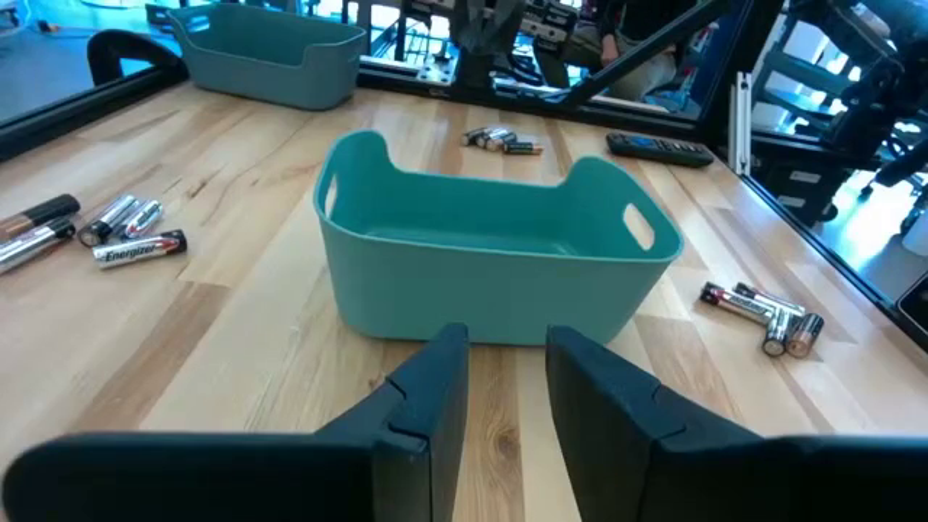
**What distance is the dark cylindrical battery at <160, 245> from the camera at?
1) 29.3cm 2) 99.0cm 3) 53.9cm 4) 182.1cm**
1) 29.3cm

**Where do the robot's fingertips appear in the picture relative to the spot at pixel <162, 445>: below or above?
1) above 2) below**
1) above

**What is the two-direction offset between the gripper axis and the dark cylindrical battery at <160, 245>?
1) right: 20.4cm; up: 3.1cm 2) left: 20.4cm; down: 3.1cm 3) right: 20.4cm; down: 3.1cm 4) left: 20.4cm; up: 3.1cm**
2) left: 20.4cm; down: 3.1cm

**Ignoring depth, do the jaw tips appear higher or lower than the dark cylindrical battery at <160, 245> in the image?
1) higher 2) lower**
2) lower

